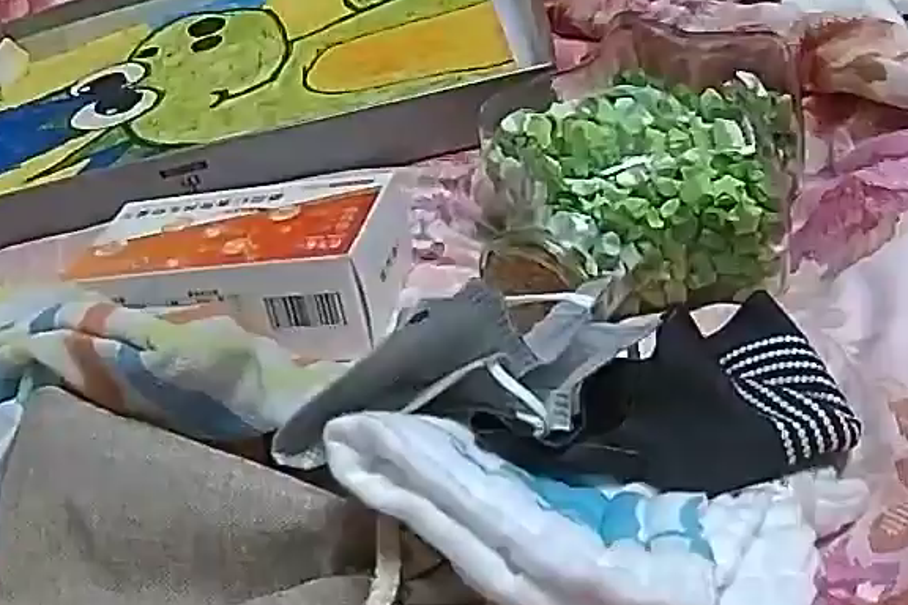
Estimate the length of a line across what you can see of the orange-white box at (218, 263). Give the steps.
Actual size: about 14.1 cm
Opposite edges: (66, 263), (407, 263)
Apparent size = 407 - 66 = 341 px
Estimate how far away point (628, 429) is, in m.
0.32
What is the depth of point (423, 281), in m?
0.49
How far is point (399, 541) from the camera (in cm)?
29.5
